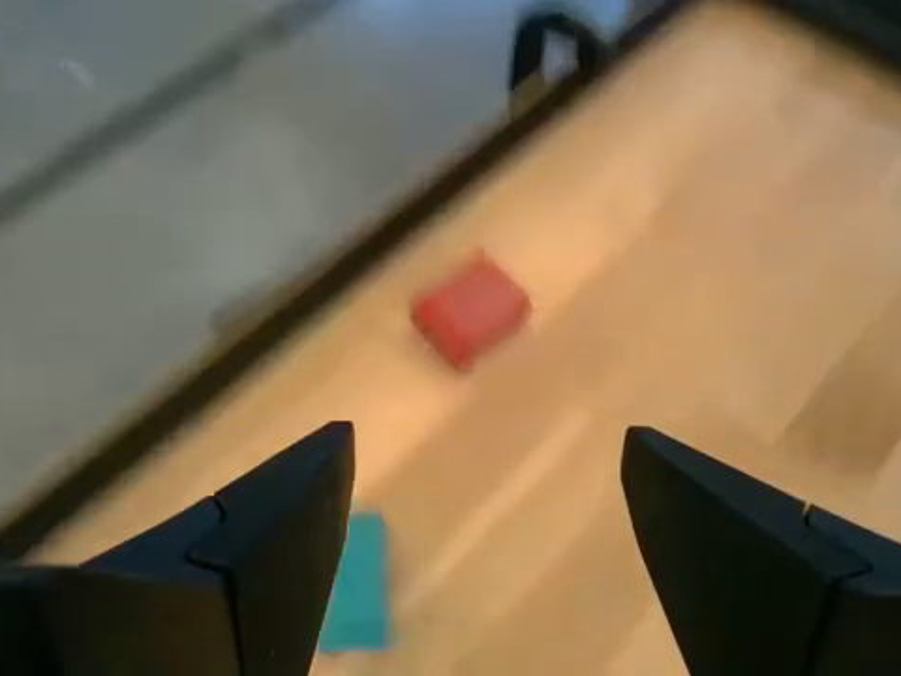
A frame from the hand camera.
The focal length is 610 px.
Operator: Width across the red block at 472,310, please.
1: 0.029 m
2: 0.058 m
3: 0.118 m
Robot: 2: 0.058 m
Operator: Is it the red block at 472,310 or the teal block at 355,629 that's farther from the camera?
1: the teal block
2: the red block
Robot: 2: the red block
Operator: The red block at 472,310 is how far from the teal block at 355,629?
1: 0.341 m
2: 0.176 m
Robot: 2: 0.176 m
